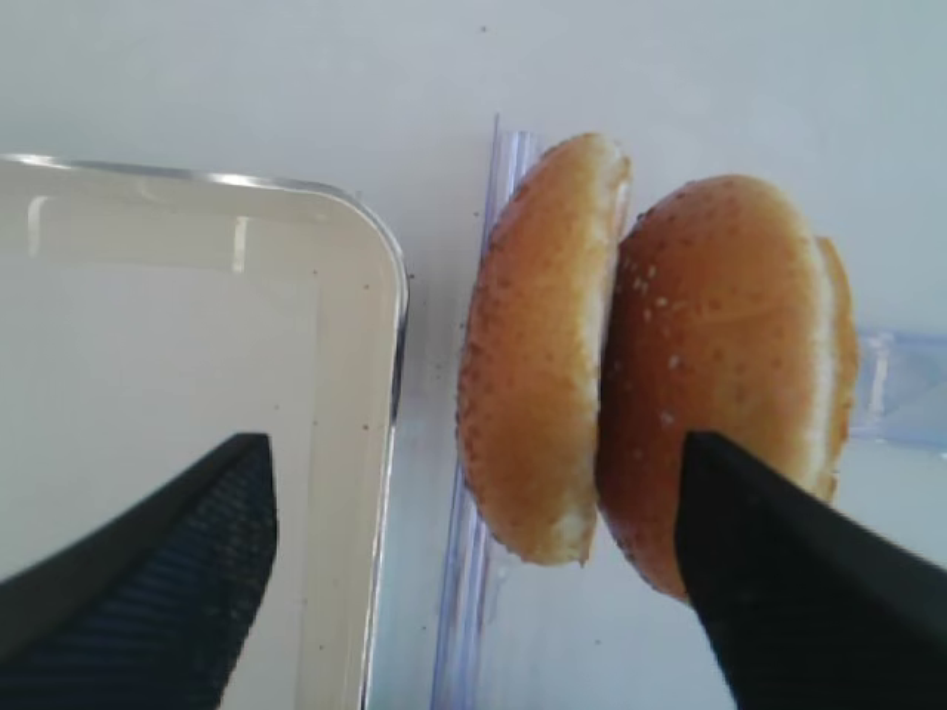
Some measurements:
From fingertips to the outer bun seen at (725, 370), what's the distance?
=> 4.8 centimetres
